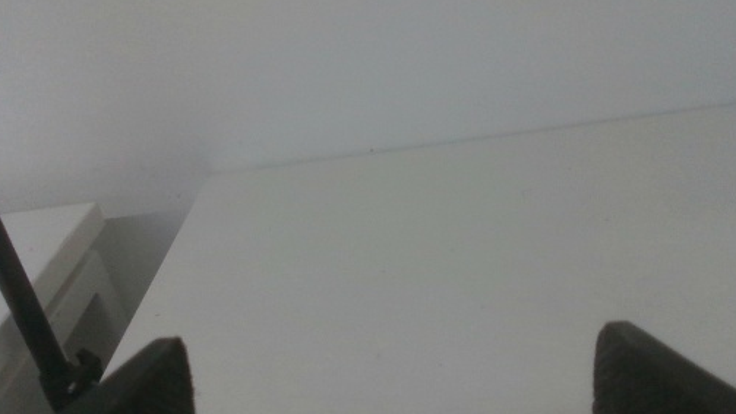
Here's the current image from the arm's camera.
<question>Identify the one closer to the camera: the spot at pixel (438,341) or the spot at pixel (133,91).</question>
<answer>The spot at pixel (438,341).</answer>
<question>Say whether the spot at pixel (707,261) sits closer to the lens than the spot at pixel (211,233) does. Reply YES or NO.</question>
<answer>YES.</answer>
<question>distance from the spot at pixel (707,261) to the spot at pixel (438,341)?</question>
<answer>About 17.7 cm.</answer>
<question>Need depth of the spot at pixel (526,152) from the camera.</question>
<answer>About 60.5 cm.</answer>
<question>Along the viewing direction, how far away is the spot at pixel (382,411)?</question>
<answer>About 34.6 cm.</answer>
